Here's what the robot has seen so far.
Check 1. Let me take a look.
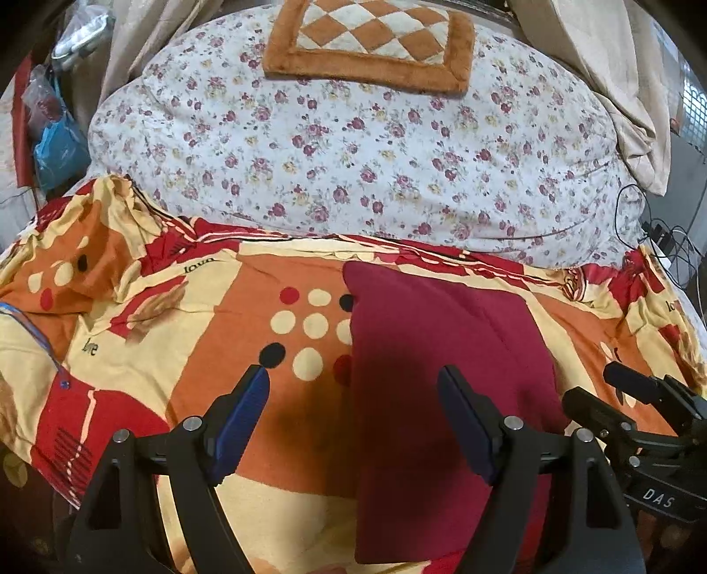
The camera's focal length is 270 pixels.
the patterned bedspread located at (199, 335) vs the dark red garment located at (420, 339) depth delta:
0.073 m
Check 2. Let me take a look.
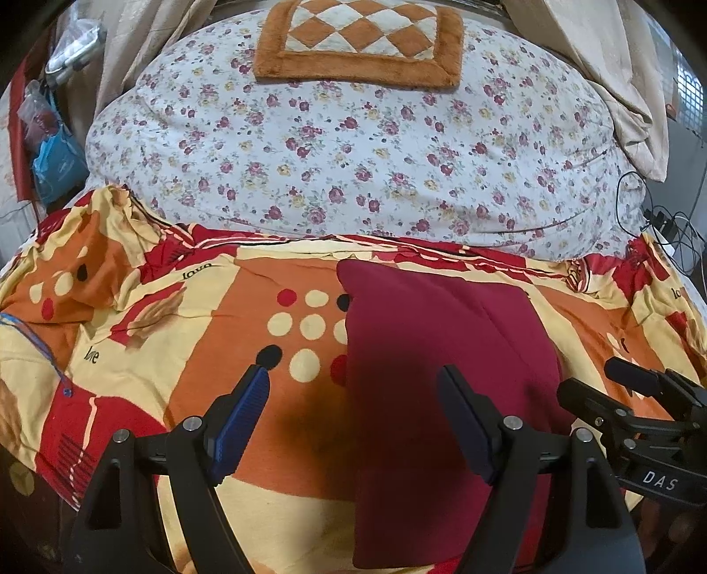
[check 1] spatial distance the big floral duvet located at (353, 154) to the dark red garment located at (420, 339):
0.374 m
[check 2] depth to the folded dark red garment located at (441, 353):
0.179 m
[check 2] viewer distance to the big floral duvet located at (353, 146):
0.433 m
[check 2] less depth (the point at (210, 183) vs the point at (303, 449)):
the point at (303, 449)
